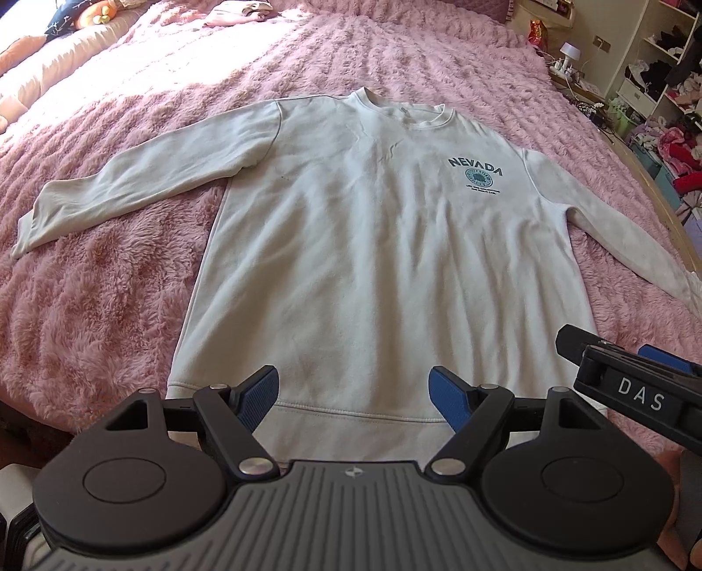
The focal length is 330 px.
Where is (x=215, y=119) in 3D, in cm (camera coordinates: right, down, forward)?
(-23.0, -29.4, 46.3)

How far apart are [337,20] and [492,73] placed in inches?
26.84

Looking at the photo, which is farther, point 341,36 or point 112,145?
point 341,36

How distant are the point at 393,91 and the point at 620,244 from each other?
54.9cm

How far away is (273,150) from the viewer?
1.417ft

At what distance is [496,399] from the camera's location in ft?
0.296

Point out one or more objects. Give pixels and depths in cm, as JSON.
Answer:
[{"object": "pink fluffy bed", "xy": [88, 308], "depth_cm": 27.2}]

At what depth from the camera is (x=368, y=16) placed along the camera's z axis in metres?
1.136

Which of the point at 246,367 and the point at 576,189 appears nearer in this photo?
the point at 246,367

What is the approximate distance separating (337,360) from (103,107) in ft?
2.374

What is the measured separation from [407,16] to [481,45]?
389 mm

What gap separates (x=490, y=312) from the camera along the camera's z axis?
0.337m

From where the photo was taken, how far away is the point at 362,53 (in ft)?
2.505

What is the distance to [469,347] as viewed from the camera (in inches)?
12.33

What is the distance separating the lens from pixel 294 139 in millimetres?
454

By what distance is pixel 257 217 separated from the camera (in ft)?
1.185

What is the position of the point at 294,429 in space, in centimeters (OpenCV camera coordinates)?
(-4.7, 11.1, 25.3)

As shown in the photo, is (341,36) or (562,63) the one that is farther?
(562,63)
